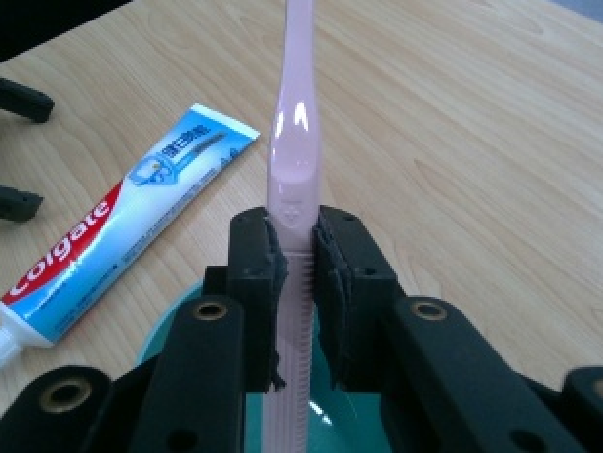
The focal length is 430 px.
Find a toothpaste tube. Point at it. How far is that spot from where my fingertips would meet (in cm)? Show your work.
Where the fingertips would meet: pixel (288, 243), depth ≈ 11.2 cm
Toothpaste tube: pixel (84, 262), depth ≈ 23.3 cm
Forward = object depth - fingertip depth = 23.3 - 11.2 = 12.1 cm
Right of the fingertips ≈ -10.2 cm
Down from the fingertips ≈ 1.8 cm
Distance = √(forward² + right² + down²) = √(12.1² + (-10.2)² + 1.8²) = 15.9 cm
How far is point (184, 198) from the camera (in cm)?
26.6
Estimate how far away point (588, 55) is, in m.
0.313
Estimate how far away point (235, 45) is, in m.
0.366
